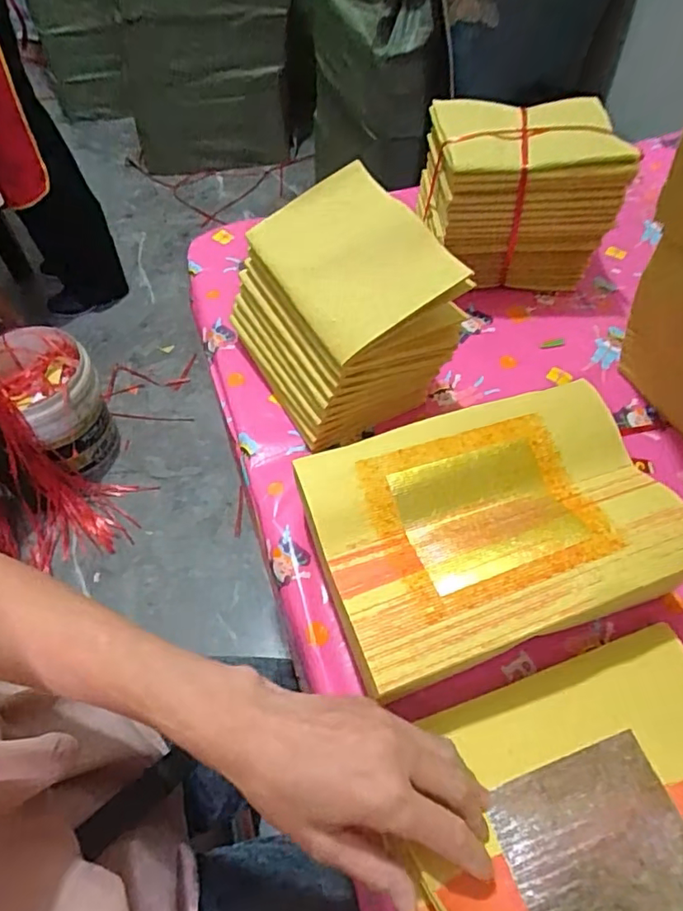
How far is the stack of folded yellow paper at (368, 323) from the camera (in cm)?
47.3
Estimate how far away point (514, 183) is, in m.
0.509
